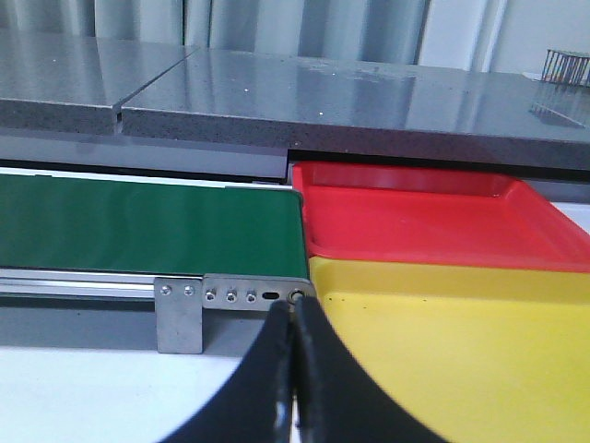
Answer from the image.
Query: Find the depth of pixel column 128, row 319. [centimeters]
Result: That's 37.7 cm.
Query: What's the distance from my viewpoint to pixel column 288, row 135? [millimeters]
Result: Around 604 mm.
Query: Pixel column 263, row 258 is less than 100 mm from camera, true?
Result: no
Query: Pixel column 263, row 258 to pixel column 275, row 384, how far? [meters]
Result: Looks like 0.271 m.
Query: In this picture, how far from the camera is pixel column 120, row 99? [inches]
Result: Maybe 24.4 in.
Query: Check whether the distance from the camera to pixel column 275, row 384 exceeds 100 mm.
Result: no
